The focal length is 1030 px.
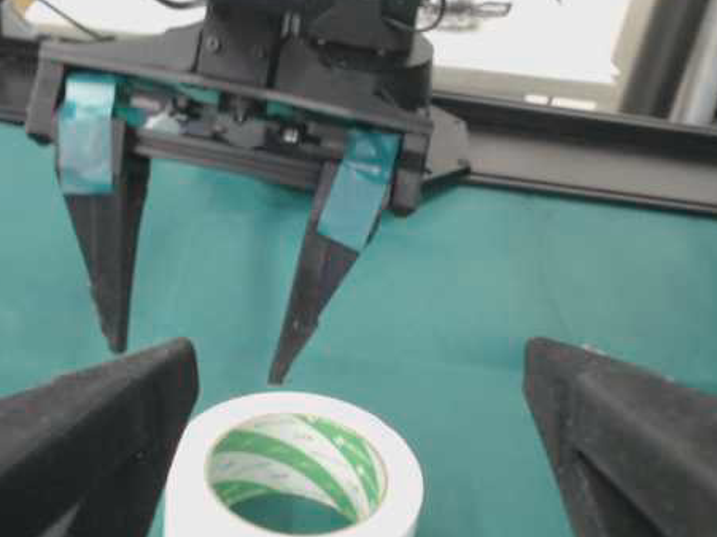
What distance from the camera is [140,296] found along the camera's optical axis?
64.6cm

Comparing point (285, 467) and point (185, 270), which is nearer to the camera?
point (285, 467)

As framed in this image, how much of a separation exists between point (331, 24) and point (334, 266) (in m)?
0.501

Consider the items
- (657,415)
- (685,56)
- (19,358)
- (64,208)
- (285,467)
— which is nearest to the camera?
(657,415)

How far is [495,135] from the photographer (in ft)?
3.050

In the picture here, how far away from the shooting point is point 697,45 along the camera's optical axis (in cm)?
354.4

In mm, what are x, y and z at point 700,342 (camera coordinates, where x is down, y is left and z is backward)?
(47, -216, -648)

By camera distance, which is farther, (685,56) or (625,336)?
(685,56)

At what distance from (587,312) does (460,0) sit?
914mm

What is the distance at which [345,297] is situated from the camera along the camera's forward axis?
663mm

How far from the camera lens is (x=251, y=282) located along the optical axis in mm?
669

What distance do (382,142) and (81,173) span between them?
0.097 meters

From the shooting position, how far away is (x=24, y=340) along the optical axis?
59.6 centimetres

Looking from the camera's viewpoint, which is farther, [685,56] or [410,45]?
[685,56]

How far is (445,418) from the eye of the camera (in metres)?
0.559

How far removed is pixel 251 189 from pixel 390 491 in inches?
16.54

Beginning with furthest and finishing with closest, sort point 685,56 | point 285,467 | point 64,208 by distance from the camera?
point 685,56, point 64,208, point 285,467

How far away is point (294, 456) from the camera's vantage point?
463 mm

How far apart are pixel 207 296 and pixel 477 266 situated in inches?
7.39

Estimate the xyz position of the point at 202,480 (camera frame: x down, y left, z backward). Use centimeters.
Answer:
(8.2, 6.0, -39.7)

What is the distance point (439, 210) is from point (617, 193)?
0.503 ft

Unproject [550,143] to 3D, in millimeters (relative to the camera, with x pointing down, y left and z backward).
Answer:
(-111, -171, -925)

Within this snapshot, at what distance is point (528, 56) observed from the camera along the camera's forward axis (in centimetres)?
138.8
